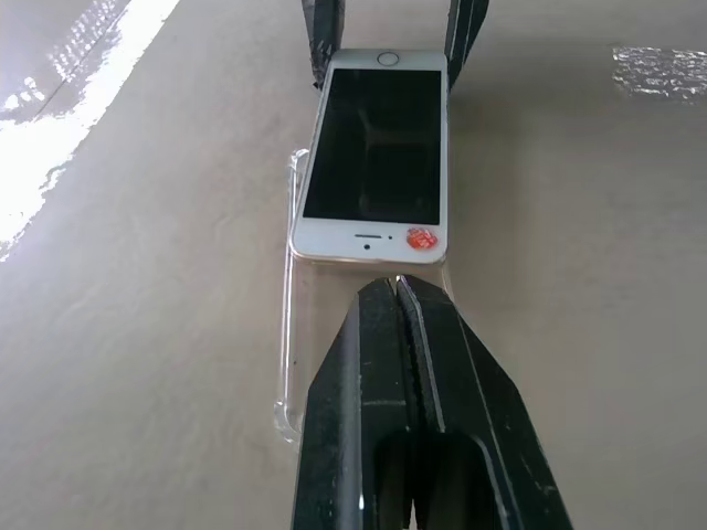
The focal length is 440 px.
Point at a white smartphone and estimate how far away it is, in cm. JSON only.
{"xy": [371, 204], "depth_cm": 15.8}
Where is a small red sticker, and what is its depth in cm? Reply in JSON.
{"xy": [421, 237], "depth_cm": 15.0}
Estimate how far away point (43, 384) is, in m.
0.143
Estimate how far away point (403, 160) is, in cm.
16.8
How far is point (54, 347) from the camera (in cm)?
15.1
